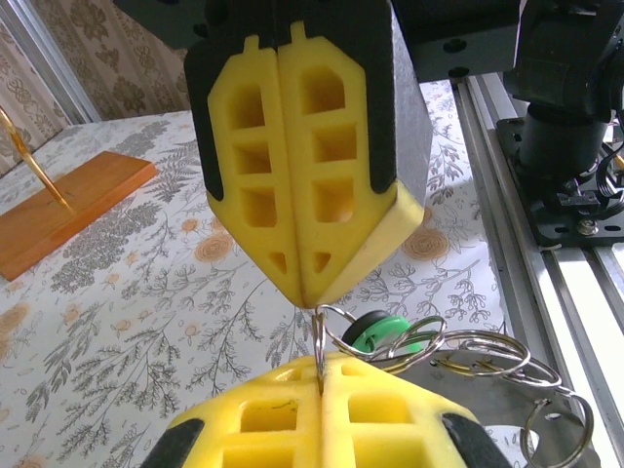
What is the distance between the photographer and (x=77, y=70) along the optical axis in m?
0.714

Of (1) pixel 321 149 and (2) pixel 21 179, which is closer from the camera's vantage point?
(1) pixel 321 149

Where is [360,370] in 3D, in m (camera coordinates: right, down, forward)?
(0.010, 0.029, 0.080)

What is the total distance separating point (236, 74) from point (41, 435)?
307 mm

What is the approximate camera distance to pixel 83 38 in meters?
0.667

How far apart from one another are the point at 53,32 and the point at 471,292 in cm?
80.6

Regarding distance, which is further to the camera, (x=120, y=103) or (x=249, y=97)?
(x=120, y=103)

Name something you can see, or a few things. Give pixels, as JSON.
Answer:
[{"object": "green-headed key", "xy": [386, 331]}, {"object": "keyring", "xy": [322, 327]}]

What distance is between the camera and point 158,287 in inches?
13.92

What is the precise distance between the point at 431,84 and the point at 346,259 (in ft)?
1.806

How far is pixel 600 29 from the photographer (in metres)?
0.246

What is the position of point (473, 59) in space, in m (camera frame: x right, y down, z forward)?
(0.049, -0.054, 0.117)

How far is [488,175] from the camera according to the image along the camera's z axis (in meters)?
0.384

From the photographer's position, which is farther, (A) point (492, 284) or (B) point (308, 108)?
(A) point (492, 284)

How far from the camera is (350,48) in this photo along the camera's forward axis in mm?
76

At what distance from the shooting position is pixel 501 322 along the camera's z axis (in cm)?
26.2

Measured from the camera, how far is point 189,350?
295mm

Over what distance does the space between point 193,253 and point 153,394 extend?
14.3cm
